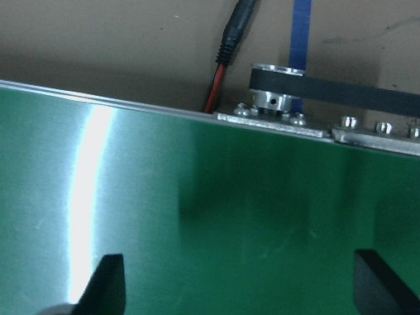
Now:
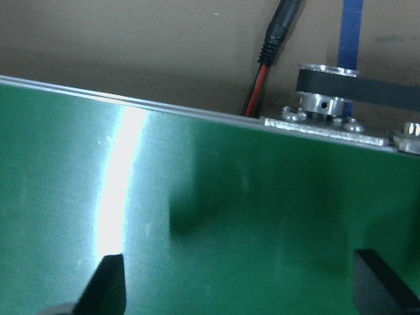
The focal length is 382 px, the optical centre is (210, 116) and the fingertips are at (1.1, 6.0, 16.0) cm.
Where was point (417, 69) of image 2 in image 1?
[359, 68]
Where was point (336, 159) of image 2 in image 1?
[284, 150]
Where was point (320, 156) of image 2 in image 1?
[270, 147]
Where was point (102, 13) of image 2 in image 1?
[66, 14]
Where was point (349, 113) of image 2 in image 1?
[298, 109]
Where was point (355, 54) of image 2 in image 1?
[305, 55]
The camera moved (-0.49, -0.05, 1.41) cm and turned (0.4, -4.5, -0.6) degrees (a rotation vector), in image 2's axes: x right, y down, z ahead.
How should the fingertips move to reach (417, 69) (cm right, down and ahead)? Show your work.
Match in image 1: (359, 68)
Lens distortion: small
Without the rotation = (359, 68) rotated by (-0.4, 4.5, 0.6) degrees = (395, 71)
Disparity in x = 395 - 417 = -22 px
Pixels from centre = 395 - 210 = 185 px
Depth = (focal length × move right - pixels from centre × move ahead) / disparity = (382 × (-0.49) - 185 × 1.41) / (-22) = (-187.18 - 260.85) / (-22) = -448.03 / (-22) = 20.4 cm
Right of the camera = (x - centre x) × depth / focal length = (417 - 210) × 20.4 / 382 = 11.1 cm
Down from the camera = (y - centre y) × depth / focal length = (69 - 116) × 20.4 / 382 = -2.5 cm
Offset = (right, down, depth) - fingertips = (11.1, -2.5, 20.4) - (1.1, 6.0, 16.0) = (10.0, -8.5, 4.4) cm
Between the fingers? no
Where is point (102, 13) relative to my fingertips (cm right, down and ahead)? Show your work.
Match in image 1: (66, 14)
Lens distortion: small
Without the rotation = (66, 14) rotated by (-0.4, 4.5, 0.6) degrees = (101, 18)
Disparity in y = 18 - 13 = 5 px, too small to triangulate
Depth by eye ≈ 23.4 cm
Right of the camera = (x - centre x) × depth / focal length = (102 - 210) × 23.4 / 382 = -6.6 cm
Down from the camera = (y - centre y) × depth / focal length = (13 - 116) × 23.4 / 382 = -6.3 cm
Offset = (right, down, depth) - fingertips = (-6.6, -6.3, 23.4) - (1.1, 6.0, 16.0) = (-7.7, -12.3, 7.4) cm
Between the fingers? no
